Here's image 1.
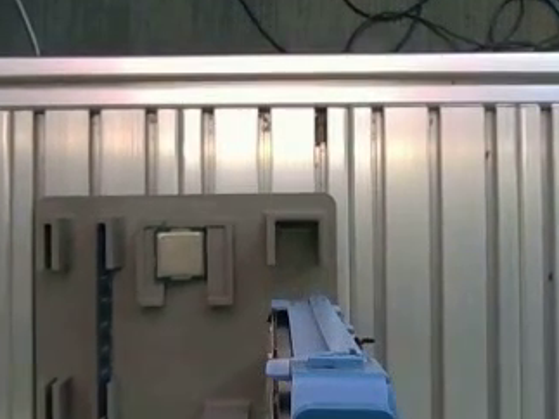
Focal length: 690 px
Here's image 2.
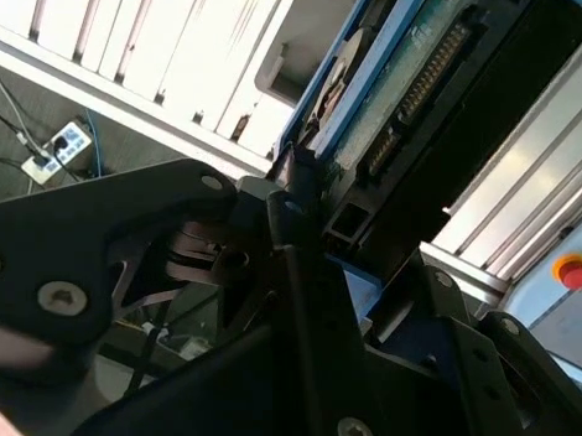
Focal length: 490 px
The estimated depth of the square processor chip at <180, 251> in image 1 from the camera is 46.7cm.
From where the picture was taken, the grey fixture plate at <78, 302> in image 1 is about 47.4cm away.
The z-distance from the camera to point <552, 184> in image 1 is 48.5cm.
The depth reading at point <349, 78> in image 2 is 16.3cm.
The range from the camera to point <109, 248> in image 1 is 45.6cm.
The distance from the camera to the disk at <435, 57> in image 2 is 10.3cm.
